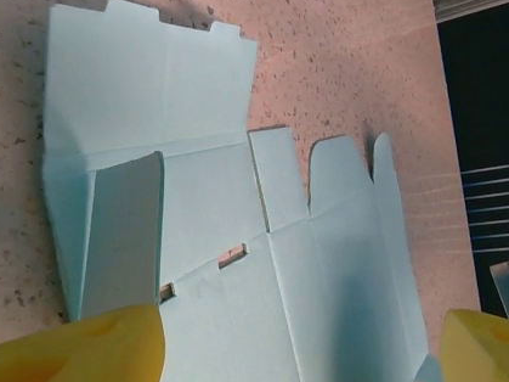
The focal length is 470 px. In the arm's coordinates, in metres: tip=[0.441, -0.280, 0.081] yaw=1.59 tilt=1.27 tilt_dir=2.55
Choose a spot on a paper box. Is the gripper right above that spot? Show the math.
Paper box: at (307, 281)
Spot straight below the gripper: (76, 339)
Offset right in the picture ≈ 0.124 m
Offset up in the picture ≈ 0.035 m
Picture right, in the arm's axes = (cos(yaw), sin(yaw)) = (cos(1.59), sin(1.59)) = (-0.019, 1.000)
Picture up, in the arm's axes = (-sin(yaw), cos(yaw)) = (-1.000, -0.019)
Move = offset right · picture right + offset up · picture up = 0.124 · (-0.019, 1.000) + 0.035 · (-1.000, -0.019) = (-0.037, 0.123) m
New position = tip + move = (0.441, -0.280) + (-0.037, 0.123) = (0.404, -0.157) m
Distance to move = √((-0.037)² + 0.123²) = 0.128 m
Lined up (within 0.02 m)? 0.128 ≥ 0.02, so no
